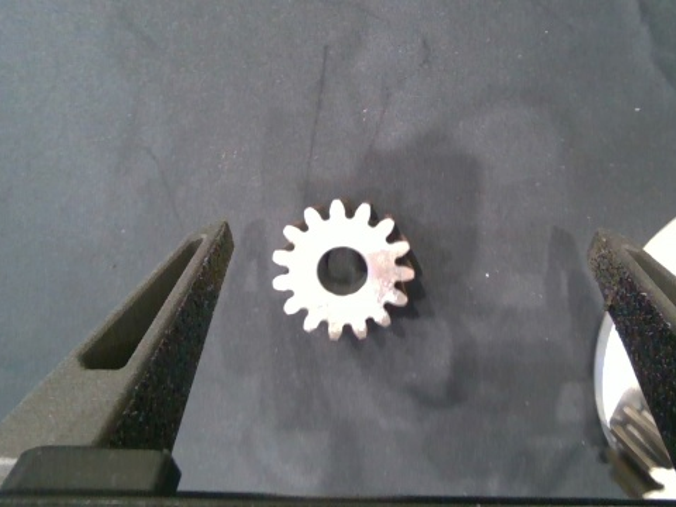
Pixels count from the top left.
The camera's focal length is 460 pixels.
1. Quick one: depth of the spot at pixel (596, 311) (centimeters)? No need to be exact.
16
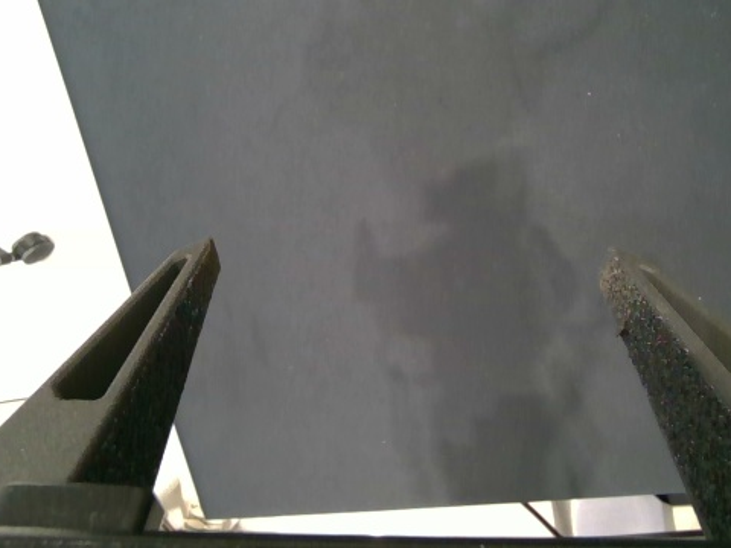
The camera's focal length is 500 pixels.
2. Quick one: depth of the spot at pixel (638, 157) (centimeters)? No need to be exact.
27
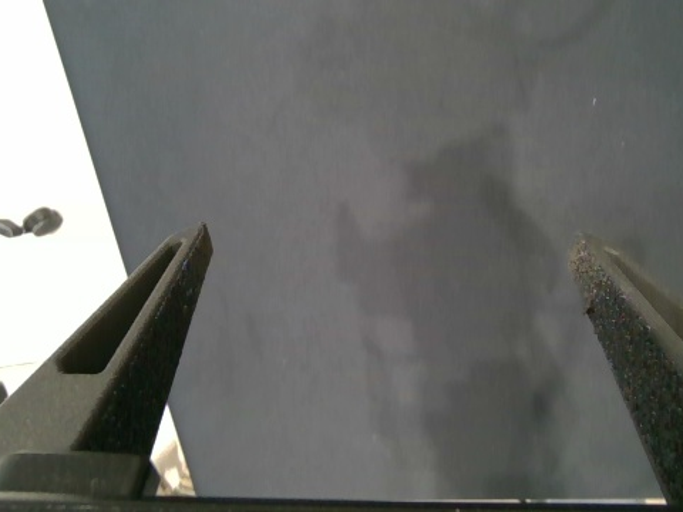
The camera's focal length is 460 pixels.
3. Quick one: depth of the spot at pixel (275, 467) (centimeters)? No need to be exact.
36
